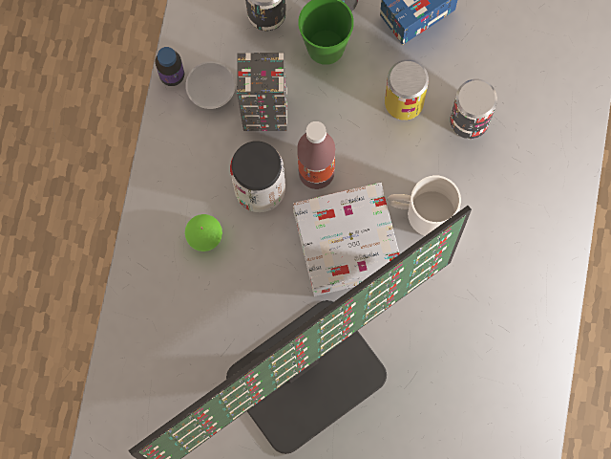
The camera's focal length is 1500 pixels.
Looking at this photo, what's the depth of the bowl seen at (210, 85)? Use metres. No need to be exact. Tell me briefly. 2.5 m.
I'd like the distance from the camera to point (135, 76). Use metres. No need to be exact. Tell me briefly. Roughly 3.4 m from the viewpoint.
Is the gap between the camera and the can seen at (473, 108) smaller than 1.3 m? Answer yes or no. No.
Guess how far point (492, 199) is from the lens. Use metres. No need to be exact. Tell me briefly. 2.5 m or so.
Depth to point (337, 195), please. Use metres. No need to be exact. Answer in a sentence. It's about 2.4 m away.
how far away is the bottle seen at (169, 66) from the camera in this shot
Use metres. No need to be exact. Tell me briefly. 2.5 m, roughly.
